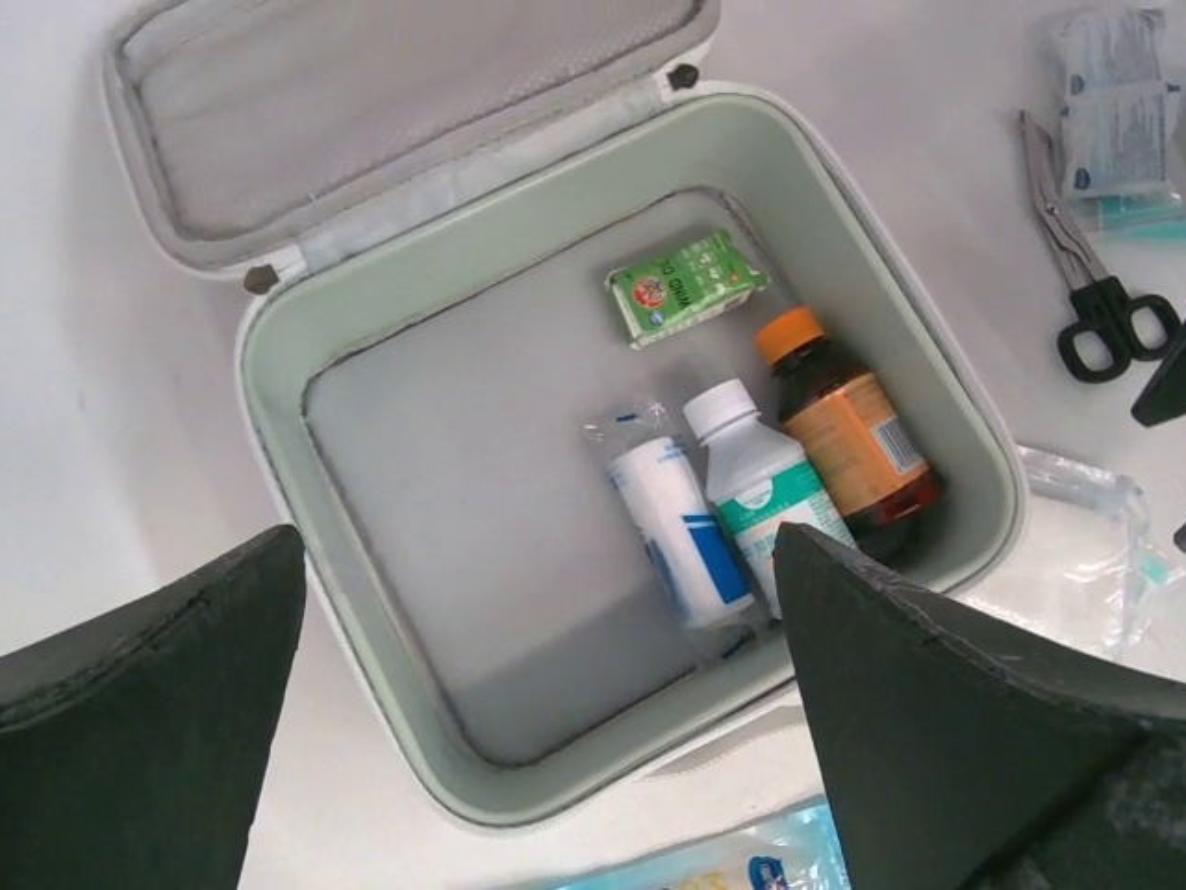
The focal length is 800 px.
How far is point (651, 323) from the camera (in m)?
0.363
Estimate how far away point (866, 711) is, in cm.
10.8
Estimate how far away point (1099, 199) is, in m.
0.402
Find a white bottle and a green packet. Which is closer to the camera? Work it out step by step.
White bottle: at (766, 492), depth ≈ 32.6 cm
Green packet: at (679, 288), depth ≈ 36.5 cm
Comparison: 32.6 < 36.5
Answer: white bottle
